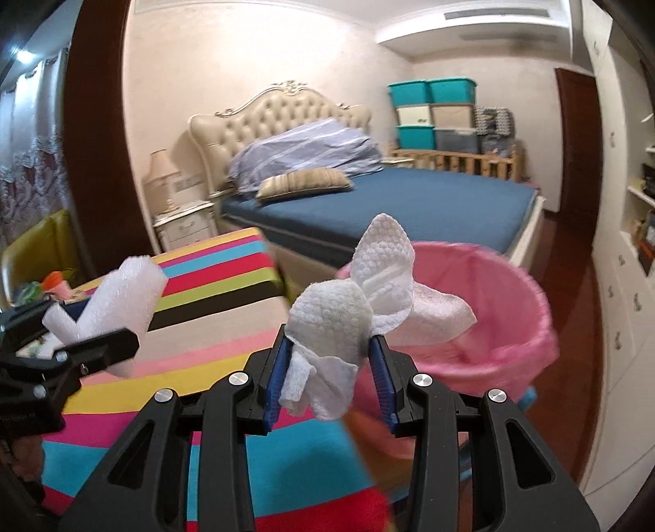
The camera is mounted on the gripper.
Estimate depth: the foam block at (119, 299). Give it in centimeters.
Roughly 10.9 cm
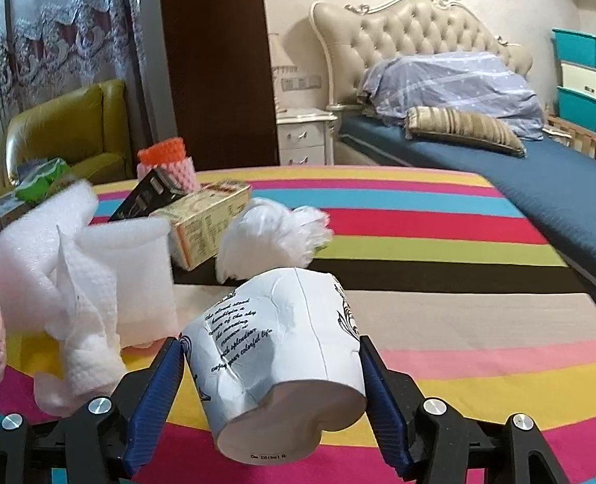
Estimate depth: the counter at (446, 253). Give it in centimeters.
Roughly 29.0 cm
